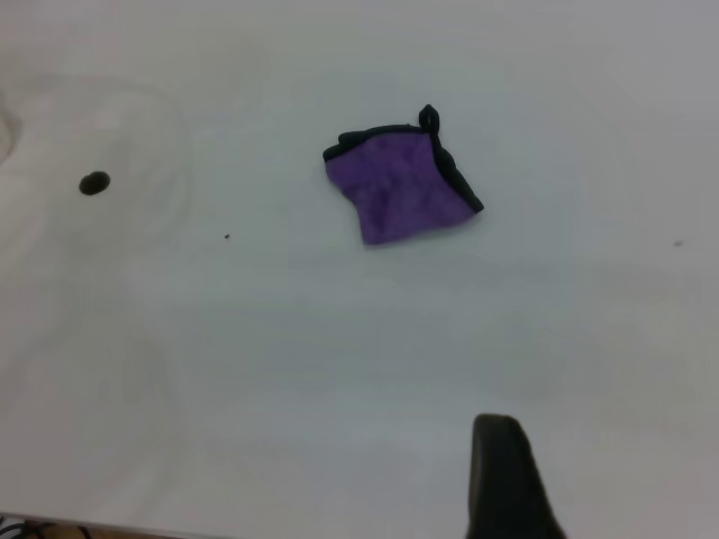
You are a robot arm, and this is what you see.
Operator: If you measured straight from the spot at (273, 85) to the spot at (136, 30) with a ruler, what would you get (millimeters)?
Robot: 186 millimeters
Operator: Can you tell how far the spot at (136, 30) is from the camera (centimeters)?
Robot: 75.2 centimeters
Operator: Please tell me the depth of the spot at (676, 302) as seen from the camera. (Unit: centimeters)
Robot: 52.1 centimeters
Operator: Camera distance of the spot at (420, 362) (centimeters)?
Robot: 51.2 centimeters
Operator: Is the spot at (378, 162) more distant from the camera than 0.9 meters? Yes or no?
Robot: no
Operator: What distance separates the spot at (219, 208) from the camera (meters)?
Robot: 0.608 meters
